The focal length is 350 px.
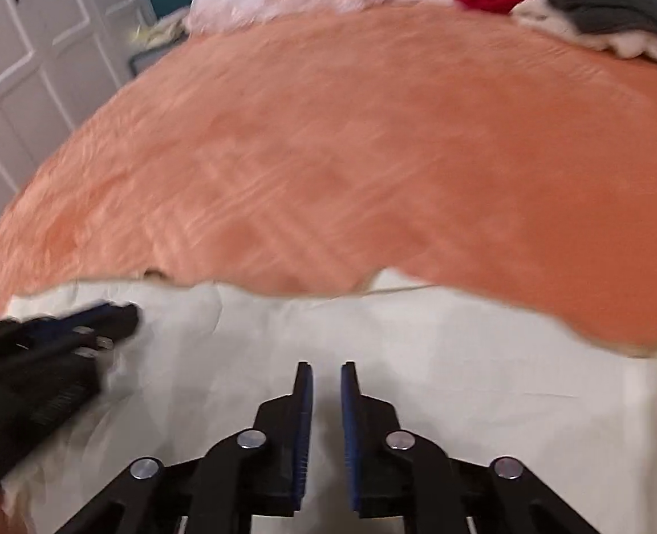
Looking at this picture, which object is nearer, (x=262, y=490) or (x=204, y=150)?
(x=262, y=490)

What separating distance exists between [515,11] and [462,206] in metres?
0.83

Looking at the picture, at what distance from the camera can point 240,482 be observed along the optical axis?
0.06 meters

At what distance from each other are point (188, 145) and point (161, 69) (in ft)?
2.10

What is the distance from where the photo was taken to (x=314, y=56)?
562 millimetres

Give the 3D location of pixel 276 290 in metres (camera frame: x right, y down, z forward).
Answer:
(-0.036, 0.016, 0.241)

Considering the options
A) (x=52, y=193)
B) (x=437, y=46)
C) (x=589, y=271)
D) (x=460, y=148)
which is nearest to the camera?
(x=589, y=271)

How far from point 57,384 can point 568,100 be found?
568 mm

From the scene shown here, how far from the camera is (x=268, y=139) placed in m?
0.38

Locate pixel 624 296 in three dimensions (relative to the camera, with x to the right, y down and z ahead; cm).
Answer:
(20.7, 1.8, 18.0)

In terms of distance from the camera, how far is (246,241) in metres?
0.28

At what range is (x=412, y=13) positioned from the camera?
73.5cm

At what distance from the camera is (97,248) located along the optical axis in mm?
321

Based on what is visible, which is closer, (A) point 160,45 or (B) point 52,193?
(B) point 52,193

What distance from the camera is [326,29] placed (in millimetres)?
706

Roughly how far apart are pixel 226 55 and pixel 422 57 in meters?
0.48

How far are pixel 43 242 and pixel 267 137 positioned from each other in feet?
1.10

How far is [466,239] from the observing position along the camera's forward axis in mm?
237

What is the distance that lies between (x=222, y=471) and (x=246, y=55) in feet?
2.67

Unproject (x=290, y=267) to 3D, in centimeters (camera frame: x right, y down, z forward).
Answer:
(-2.8, 0.1, 25.2)

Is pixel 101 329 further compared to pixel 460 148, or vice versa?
pixel 460 148

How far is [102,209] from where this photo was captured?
1.209 feet

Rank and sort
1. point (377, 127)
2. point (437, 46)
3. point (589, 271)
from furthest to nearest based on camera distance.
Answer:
point (437, 46) → point (377, 127) → point (589, 271)
